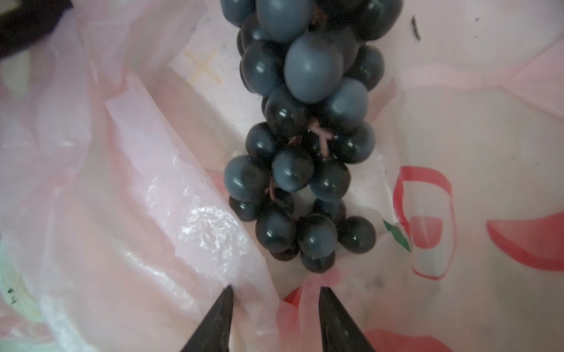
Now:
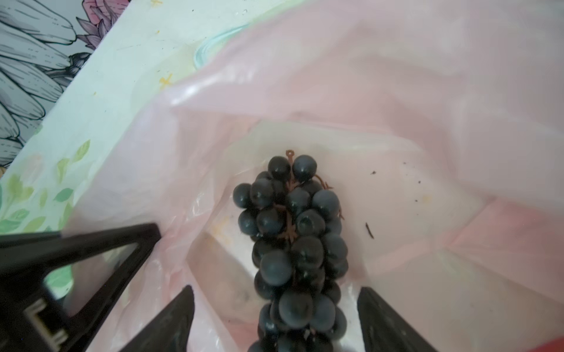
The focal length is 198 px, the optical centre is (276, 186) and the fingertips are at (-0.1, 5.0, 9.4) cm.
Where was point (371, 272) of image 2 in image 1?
[407, 85]
